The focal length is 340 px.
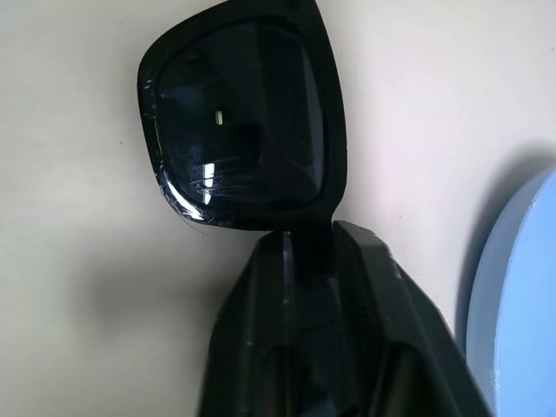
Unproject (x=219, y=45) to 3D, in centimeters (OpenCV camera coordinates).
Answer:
(-1.3, -4.0, 8.3)

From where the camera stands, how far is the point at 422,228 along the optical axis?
0.136 meters

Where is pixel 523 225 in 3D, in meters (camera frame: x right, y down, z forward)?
(0.096, 0.006, 0.130)

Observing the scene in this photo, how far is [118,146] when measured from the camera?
8.7 centimetres

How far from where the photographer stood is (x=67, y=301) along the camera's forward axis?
0.081 m

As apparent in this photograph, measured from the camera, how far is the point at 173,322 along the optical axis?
92mm

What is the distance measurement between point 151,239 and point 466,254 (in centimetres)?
13.3

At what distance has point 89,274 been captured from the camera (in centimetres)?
8.3

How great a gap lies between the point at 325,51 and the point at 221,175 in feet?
0.147

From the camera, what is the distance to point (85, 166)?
0.083 metres

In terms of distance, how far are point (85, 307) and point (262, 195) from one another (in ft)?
0.168

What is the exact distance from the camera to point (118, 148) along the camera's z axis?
0.087 meters

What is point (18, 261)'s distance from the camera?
76 mm

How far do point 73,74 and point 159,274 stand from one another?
5.4 centimetres

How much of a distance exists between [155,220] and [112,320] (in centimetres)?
2.7

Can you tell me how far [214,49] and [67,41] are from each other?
0.035m

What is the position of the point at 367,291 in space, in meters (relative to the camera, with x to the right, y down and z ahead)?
(0.018, 0.016, 0.067)

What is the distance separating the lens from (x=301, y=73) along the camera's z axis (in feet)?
0.297

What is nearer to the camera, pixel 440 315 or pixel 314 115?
pixel 440 315
